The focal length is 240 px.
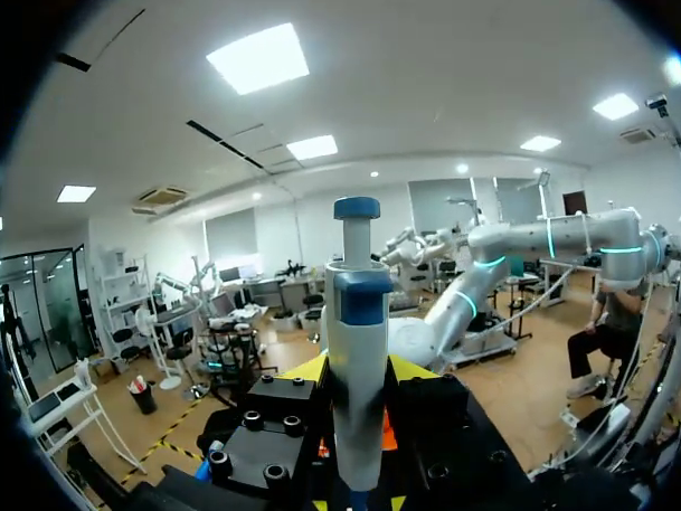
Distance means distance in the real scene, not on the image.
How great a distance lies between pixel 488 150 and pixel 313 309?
13.313ft

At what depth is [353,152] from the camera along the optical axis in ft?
11.109

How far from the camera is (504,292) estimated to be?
143.32 inches

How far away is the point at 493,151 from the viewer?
10.819 ft

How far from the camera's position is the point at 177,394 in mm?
1825

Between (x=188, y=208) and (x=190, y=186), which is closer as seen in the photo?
(x=190, y=186)

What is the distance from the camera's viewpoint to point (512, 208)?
4744mm

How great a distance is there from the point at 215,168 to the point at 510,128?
4.115 m

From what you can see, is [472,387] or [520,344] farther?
[520,344]

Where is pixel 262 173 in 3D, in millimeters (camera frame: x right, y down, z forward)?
(-1289, -1341, 3591)

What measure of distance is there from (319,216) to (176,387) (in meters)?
4.363

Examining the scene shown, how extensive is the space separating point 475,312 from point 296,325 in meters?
3.588

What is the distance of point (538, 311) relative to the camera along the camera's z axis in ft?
8.125

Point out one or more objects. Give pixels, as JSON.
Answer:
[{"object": "pipette", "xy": [358, 322]}]

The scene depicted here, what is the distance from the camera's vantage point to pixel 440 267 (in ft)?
12.016

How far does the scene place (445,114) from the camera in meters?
2.195

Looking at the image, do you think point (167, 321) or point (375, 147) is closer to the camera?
point (167, 321)

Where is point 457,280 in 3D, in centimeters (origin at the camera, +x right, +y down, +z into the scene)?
(29.9, 6.1, 55.2)
